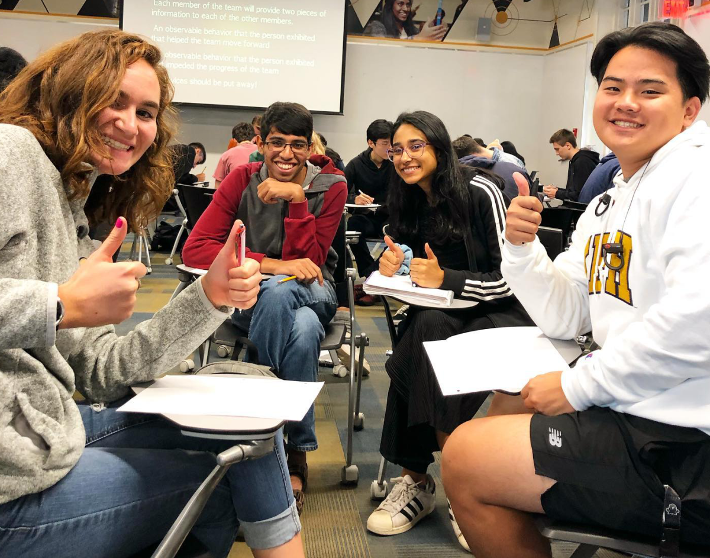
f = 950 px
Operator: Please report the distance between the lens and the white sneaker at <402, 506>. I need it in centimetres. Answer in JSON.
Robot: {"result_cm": 213.8}
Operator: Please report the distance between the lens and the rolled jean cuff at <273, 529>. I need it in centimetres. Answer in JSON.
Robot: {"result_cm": 155.5}
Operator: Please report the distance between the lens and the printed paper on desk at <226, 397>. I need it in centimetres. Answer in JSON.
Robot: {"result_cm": 154.2}
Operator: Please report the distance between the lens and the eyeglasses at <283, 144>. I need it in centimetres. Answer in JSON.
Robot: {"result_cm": 249.5}
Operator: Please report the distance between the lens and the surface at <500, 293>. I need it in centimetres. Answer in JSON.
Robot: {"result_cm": 223.2}
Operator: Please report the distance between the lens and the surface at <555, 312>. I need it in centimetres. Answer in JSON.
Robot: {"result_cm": 183.1}
